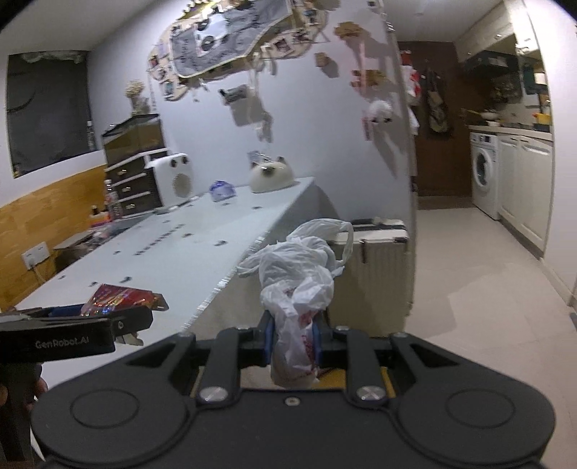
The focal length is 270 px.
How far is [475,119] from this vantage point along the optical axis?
7.398 ft

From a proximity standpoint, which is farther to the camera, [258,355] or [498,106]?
[498,106]

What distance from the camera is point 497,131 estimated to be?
169.5cm

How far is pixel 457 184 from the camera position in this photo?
2.662 metres

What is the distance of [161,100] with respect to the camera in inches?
43.95

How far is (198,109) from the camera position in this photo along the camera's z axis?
3.628ft

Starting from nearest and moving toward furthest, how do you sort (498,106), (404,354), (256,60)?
(404,354), (256,60), (498,106)

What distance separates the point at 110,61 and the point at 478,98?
11.509 ft

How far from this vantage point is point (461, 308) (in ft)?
3.954

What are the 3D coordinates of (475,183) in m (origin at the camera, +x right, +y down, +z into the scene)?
(1.942, -0.717, 2.354)

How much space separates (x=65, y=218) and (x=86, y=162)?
380 millimetres

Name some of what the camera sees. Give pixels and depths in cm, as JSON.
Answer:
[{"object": "pale suitcase", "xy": [375, 267], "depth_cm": 97.9}, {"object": "crumpled white plastic bag", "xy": [299, 267], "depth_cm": 14.8}, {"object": "washing machine", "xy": [483, 177], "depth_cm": 213.2}]

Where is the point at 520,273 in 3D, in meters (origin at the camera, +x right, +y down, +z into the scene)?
(1.479, 0.149, 1.291)

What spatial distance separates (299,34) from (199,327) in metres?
1.136

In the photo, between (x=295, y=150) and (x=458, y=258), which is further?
(x=458, y=258)

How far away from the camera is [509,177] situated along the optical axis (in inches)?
64.30

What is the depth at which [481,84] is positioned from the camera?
2.093 metres

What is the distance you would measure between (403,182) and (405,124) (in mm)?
242
